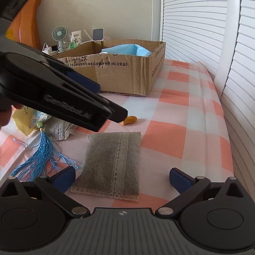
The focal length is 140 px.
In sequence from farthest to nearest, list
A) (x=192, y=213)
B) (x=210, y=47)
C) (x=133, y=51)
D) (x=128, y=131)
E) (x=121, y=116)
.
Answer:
(x=210, y=47) > (x=133, y=51) > (x=128, y=131) > (x=121, y=116) > (x=192, y=213)

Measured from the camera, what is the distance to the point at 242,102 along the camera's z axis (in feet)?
0.839

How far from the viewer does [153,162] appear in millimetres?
163

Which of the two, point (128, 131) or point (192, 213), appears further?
point (128, 131)

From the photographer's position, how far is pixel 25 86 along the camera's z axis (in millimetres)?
65

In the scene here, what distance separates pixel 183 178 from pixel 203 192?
36mm

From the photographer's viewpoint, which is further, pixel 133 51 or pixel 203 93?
pixel 133 51

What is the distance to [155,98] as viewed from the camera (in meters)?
0.265

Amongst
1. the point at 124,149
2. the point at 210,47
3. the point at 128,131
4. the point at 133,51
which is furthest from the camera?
the point at 210,47

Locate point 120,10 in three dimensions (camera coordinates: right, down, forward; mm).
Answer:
(-42, -830, 786)

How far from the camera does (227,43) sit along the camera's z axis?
0.262 metres

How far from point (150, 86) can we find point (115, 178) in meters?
0.186

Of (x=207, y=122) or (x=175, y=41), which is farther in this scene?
(x=175, y=41)

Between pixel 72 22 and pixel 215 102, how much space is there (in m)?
1.067

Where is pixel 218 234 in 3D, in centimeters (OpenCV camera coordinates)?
(3.4, 3.9, 3.5)

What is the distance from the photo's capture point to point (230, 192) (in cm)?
6.8

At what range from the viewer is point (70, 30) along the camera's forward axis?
847 millimetres

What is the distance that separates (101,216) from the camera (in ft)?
0.171

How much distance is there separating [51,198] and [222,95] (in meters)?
0.427

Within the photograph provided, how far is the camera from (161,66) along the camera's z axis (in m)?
0.363

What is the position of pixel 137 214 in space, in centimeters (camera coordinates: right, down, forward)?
(0.5, 3.7, 5.4)

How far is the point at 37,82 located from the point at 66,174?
7.5 centimetres

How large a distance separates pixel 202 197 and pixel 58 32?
1.011 m
